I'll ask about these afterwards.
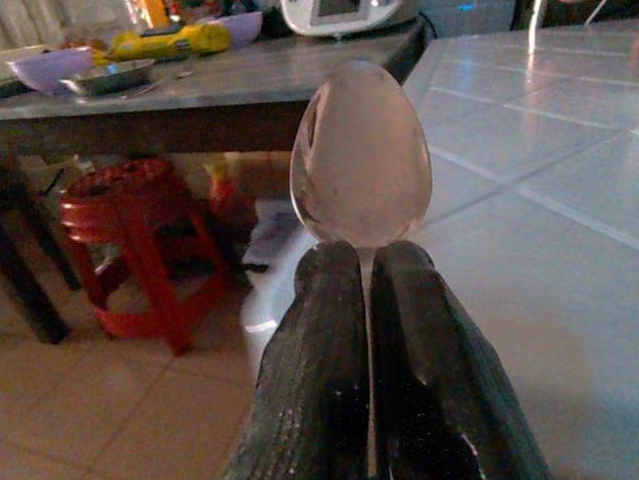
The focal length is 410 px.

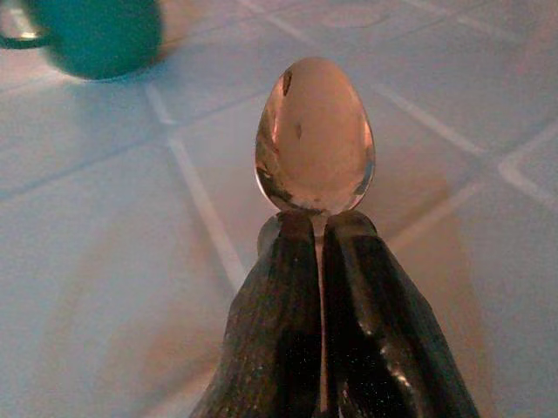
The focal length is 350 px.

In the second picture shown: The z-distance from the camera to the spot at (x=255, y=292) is 6.6 centimetres.
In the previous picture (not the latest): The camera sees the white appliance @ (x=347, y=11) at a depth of 81.8 centimetres.
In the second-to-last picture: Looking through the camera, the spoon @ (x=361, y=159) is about 12.8 centimetres away.
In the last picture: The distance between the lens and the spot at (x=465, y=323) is 9.8 centimetres.
